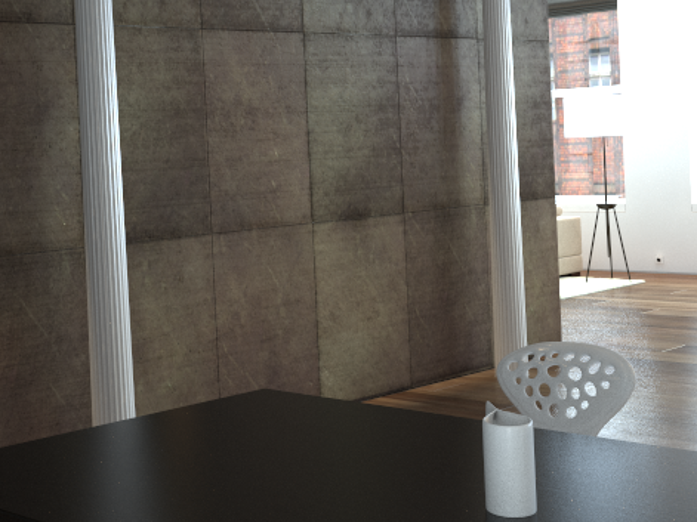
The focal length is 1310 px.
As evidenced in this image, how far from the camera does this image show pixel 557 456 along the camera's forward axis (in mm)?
2881

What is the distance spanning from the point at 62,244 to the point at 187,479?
10.3 feet

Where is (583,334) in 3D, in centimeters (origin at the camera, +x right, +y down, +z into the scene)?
(162, 51, 937)

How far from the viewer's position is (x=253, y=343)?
6.63 meters

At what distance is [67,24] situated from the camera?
5705 mm

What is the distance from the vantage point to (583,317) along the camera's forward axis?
33.6 feet

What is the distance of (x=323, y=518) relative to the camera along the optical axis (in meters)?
2.46

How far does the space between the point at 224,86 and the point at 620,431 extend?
2507mm

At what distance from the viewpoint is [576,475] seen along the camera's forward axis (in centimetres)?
272

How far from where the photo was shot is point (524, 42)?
833cm

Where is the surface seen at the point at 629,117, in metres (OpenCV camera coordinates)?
(2.51, -1.30, 12.02)

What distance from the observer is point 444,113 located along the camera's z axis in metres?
7.74

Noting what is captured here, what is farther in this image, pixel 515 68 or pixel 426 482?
pixel 515 68

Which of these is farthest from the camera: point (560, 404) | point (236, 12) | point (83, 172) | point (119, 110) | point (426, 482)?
point (236, 12)

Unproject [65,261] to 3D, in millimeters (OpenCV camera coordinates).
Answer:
(-1252, 2, 5744)

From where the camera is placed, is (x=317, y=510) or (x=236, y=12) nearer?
(x=317, y=510)

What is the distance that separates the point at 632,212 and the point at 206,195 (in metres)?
7.69

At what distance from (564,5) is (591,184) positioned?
188cm

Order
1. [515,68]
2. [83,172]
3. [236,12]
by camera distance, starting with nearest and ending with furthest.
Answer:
[83,172]
[236,12]
[515,68]

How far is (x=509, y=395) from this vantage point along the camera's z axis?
12.5 feet

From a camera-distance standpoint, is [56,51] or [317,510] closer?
[317,510]

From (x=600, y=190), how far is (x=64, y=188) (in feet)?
29.4

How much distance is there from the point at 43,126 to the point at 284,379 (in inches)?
76.8
